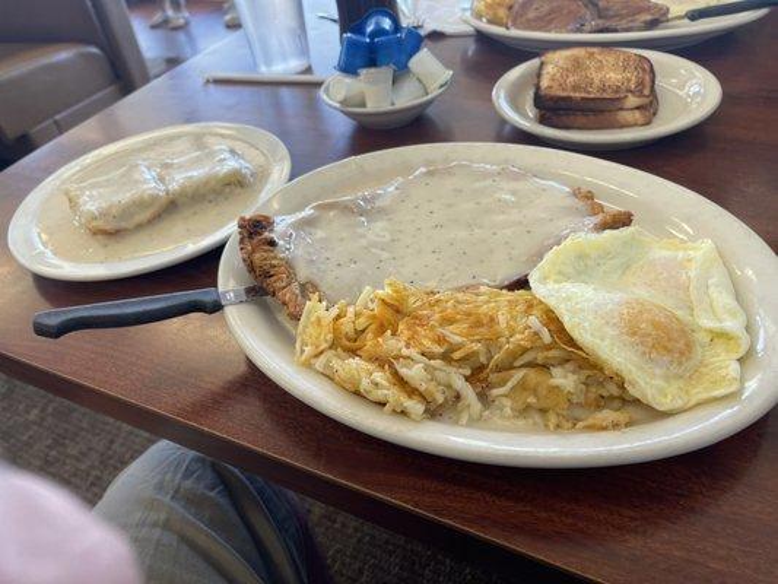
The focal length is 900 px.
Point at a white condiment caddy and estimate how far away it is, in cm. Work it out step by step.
Location: (389, 92)
Edges: (324, 102), (451, 76)
Size in pixels = √((451 − 324)² + (102 − 76)²) = 130 px
Physical size ≈ 9.9 cm
Distance from the camera = focal length × physical size / size in pixels = 900 × 9.9 / 130 = 68.5 cm
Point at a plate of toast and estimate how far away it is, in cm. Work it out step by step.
Location: (606, 97)
Edges: (492, 100), (720, 94)
Size in pixels = √((720 − 492)² + (100 − 94)²) = 228 px
Physical size ≈ 16.3 cm
Distance from the camera = focal length × physical size / size in pixels = 900 × 16.3 / 228 = 64.3 cm
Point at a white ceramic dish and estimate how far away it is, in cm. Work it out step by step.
Location: (621, 38)
Edges: (469, 24), (767, 12)
Size in pixels = √((767 − 469)² + (24 − 12)²) = 298 px
Physical size ≈ 24.1 cm
Distance from the camera = focal length × physical size / size in pixels = 900 × 24.1 / 298 = 72.8 cm
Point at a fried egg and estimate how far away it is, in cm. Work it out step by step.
Location: (650, 313)
Edges: (553, 248), (737, 371)
Size in pixels = √((737 − 553)² + (371 − 248)²) = 221 px
Physical size ≈ 11.2 cm
Distance from the camera = focal length × physical size / size in pixels = 900 × 11.2 / 221 = 45.6 cm
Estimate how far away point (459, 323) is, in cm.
46.9
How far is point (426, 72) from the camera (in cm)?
69.6
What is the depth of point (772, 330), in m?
0.443
